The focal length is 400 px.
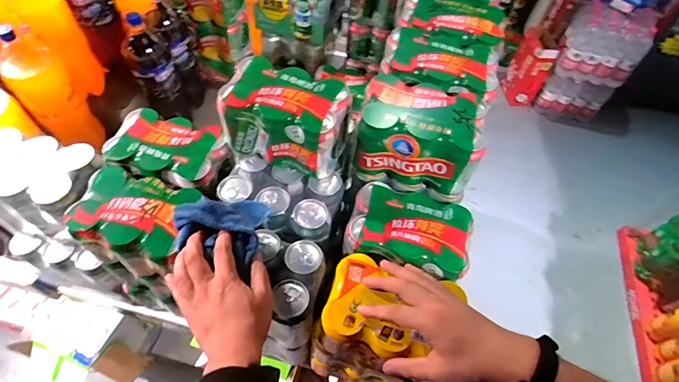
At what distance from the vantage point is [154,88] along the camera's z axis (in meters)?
0.989

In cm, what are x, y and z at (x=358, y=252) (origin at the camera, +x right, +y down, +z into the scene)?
(3.0, 9.4, 61.1)

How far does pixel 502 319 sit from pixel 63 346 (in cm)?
219.4

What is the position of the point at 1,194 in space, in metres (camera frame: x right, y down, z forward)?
(-0.529, 0.006, 0.620)

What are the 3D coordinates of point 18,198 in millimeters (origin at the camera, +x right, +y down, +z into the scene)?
(-507, 11, 624)

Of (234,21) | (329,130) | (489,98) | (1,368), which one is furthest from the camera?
(1,368)

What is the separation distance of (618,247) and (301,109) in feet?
7.452

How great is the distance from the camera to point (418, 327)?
1.594 ft

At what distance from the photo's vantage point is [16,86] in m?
0.832

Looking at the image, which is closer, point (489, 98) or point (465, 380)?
point (465, 380)

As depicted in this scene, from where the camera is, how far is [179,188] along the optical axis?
0.660 meters

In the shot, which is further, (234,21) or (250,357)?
(234,21)

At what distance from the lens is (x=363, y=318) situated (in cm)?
53.6

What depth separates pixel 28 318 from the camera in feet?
4.380

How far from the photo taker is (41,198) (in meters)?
0.623

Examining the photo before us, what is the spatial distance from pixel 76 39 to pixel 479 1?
90.2 cm

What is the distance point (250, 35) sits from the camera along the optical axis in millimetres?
1222

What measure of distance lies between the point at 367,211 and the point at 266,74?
274mm

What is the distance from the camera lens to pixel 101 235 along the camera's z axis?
0.598m

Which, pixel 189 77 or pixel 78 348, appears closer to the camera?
pixel 189 77

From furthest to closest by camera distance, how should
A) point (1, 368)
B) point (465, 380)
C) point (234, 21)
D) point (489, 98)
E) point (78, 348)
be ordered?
point (1, 368) → point (78, 348) → point (234, 21) → point (489, 98) → point (465, 380)

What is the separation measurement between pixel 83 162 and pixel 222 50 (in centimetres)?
61.7

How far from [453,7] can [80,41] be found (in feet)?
2.787
